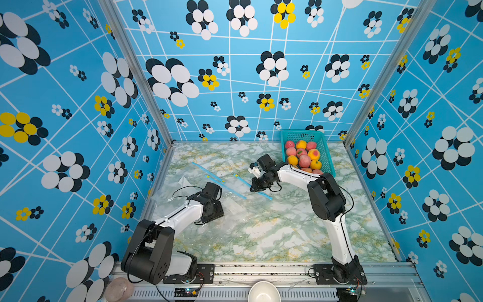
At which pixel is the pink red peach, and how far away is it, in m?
(305, 160), 1.048 m
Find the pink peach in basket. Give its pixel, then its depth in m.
(290, 151), 1.106 m
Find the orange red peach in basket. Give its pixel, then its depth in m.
(314, 154), 1.081 m
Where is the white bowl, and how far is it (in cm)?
(262, 291), 69.1 cm
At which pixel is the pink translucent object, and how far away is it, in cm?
(118, 289), 71.3 cm
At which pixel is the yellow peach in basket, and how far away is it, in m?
(302, 144), 1.142 m
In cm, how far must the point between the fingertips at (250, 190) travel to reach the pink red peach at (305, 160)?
35.1
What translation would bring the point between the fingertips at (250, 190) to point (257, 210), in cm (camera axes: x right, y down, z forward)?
3.5, 9.0, -5.7
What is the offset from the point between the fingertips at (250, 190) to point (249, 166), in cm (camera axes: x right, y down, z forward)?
-0.4, -12.6, -2.4
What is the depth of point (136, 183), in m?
0.914
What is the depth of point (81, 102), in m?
0.611
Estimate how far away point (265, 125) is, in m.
1.190
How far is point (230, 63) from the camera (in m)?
0.893
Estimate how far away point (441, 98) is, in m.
0.664
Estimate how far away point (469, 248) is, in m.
0.580
